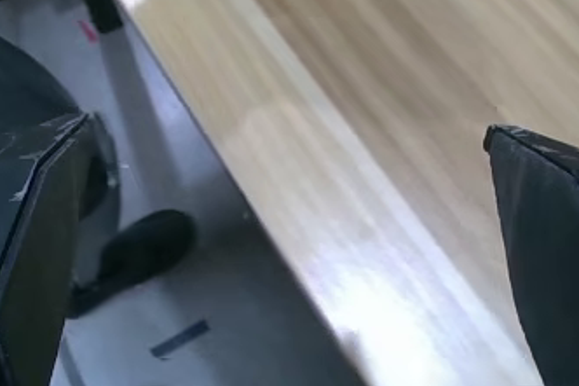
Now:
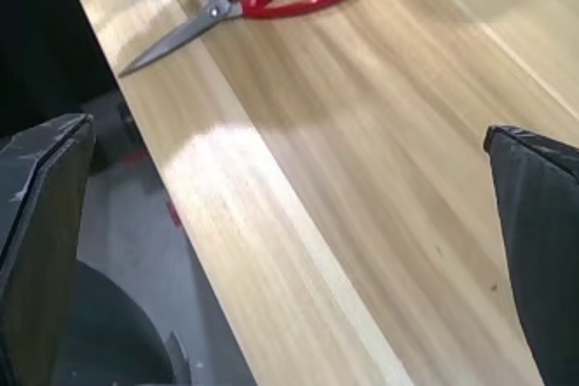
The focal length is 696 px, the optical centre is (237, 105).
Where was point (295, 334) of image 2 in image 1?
[202, 47]
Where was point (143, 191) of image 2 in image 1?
[55, 11]
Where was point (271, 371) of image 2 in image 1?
[182, 78]
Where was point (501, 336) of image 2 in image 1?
[378, 33]
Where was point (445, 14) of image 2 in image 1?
out of view
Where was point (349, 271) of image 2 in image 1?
out of view
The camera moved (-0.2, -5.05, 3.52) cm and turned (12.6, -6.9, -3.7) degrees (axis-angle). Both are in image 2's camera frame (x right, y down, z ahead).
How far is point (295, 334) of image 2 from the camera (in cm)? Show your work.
In image 1: (202, 47)
Lens distortion: small
Corrected for the turn = (202, 47) rotated by (-12.6, 6.9, 3.7) degrees = (285, 201)
Shift in y = 201 - 334 = -133 px
Pixels from centre = 201 - 105 = 96 px
Depth = (focal length · move down - pixels from centre · move ahead) / shift = (696 · (-5.05) - 96 · 3.52) / (-133) = (-3514.8 - 337.92) / (-133) = -3852.72 / (-133) = 29.0 cm
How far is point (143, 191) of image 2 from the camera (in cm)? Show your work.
In image 1: (55, 11)
Lens distortion: small
Corrected for the turn = (55, 11) rotated by (-12.6, 6.9, 3.7) degrees = (145, 157)
Shift in y = 157 - 191 = -34 px
Pixels from centre = 157 - 105 = 52 px
Depth = (focal length · move down - pixels from centre · move ahead) / shift = (696 · (-5.05) - 52 · 3.52) / (-34) = (-3514.8 - 183.04) / (-34) = -3697.84 / (-34) = 108.8 cm
